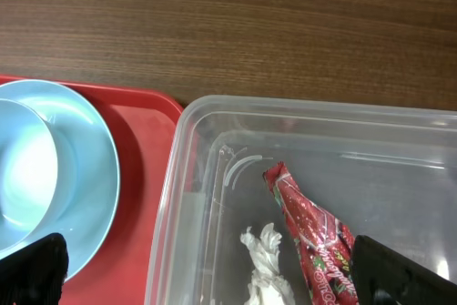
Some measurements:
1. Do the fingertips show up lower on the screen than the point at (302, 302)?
No.
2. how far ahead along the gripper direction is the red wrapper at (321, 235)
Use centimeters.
Estimated 9.4 centimeters.
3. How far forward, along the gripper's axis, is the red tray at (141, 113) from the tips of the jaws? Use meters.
Close to 0.180 meters.
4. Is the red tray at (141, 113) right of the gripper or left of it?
Left!
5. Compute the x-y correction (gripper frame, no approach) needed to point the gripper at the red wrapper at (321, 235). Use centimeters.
To center the red wrapper at (321, 235) on the tool axis, the gripper moves 8.2 centimeters to the right and 8.0 centimeters down.
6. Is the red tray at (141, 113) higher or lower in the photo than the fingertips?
In the photo, the red tray at (141, 113) appears higher than the fingertips.
